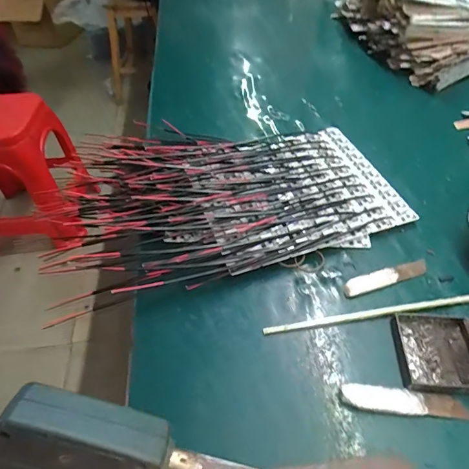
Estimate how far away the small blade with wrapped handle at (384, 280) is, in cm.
40.8
